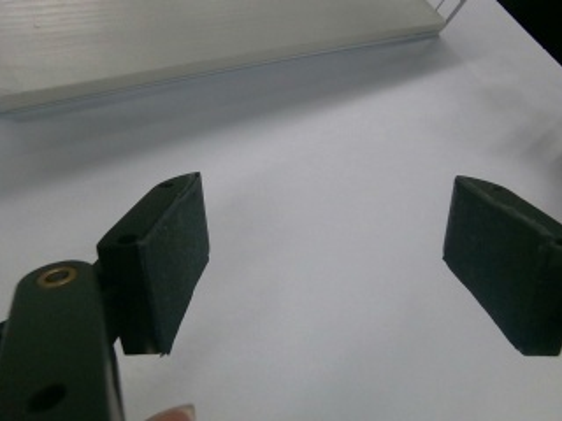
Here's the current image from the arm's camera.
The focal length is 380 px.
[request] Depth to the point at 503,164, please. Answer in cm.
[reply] ~32.0 cm
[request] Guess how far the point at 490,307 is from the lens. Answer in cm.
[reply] ~9.0 cm
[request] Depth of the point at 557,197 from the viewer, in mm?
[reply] ~326 mm
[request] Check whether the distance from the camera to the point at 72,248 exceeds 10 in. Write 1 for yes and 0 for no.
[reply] 0
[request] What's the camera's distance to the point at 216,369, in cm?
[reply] ~16.3 cm
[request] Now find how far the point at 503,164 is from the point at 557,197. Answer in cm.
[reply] ~6.2 cm
